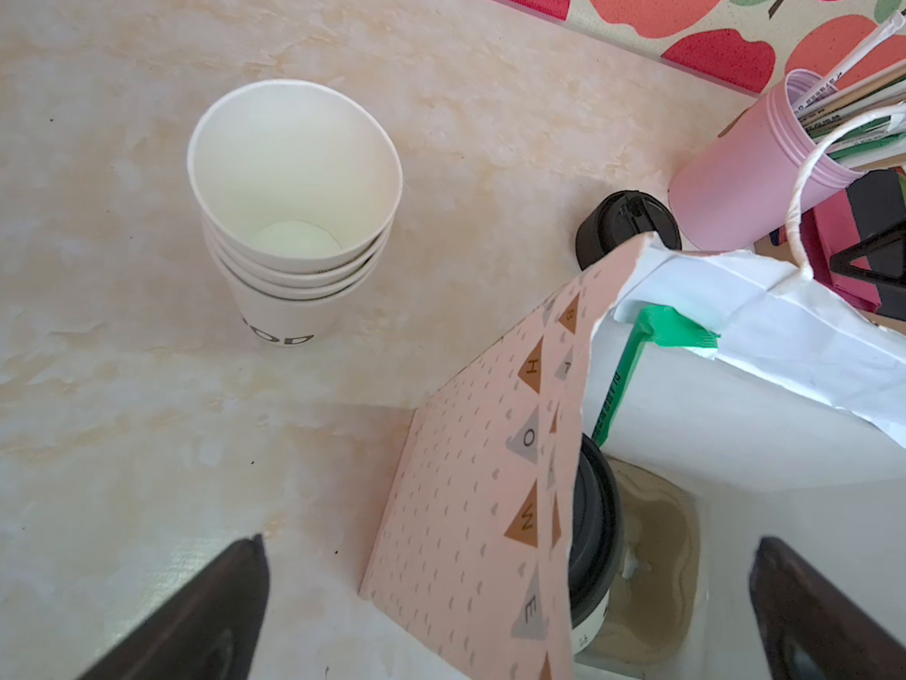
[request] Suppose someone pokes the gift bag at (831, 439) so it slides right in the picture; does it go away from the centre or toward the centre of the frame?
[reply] away from the centre
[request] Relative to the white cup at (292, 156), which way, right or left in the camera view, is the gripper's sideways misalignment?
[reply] right
